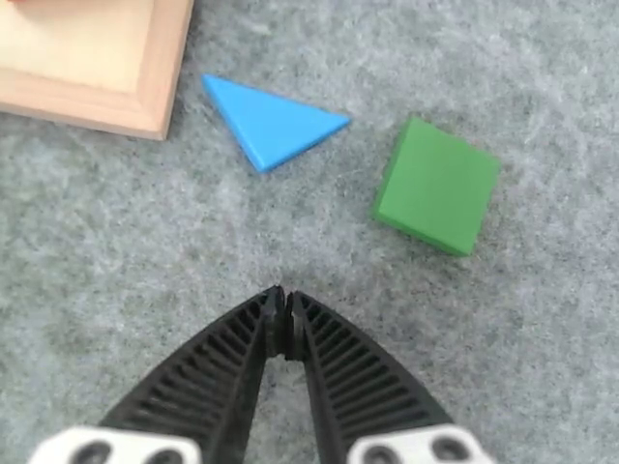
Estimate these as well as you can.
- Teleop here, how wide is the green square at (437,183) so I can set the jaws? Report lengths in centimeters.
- 3.6 centimetres
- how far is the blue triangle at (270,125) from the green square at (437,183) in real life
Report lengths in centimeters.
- 5.7 centimetres
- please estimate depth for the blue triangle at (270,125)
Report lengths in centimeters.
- 13.6 centimetres
